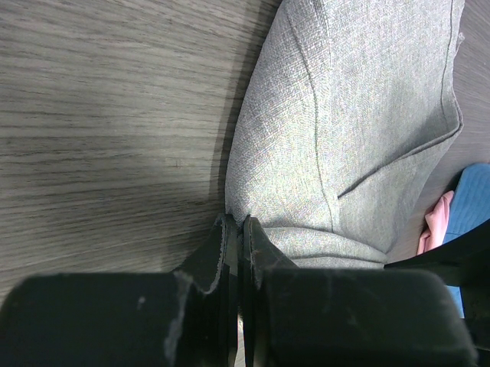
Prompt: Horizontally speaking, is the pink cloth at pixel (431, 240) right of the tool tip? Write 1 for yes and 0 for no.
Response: 1

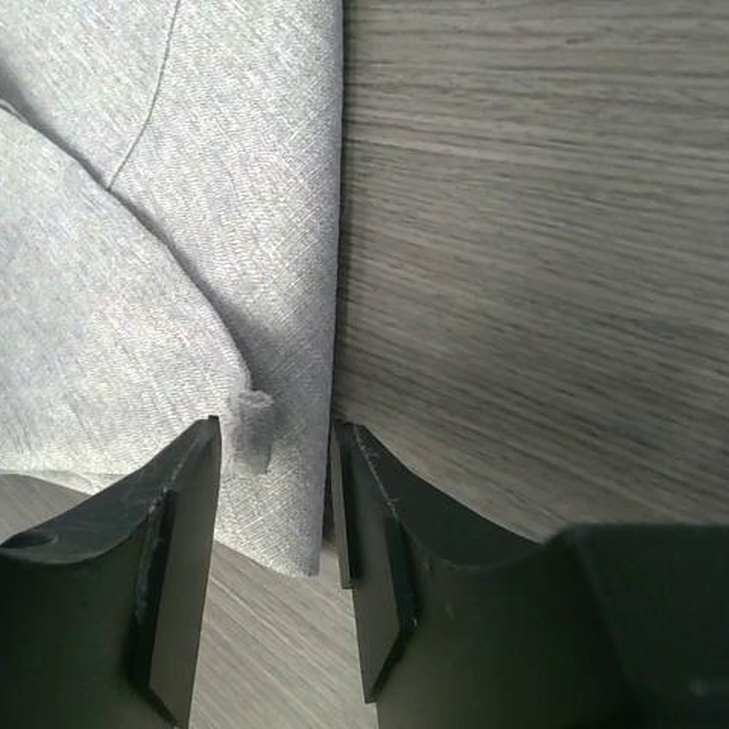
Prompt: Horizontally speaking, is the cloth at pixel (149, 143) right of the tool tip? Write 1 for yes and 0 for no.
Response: 0

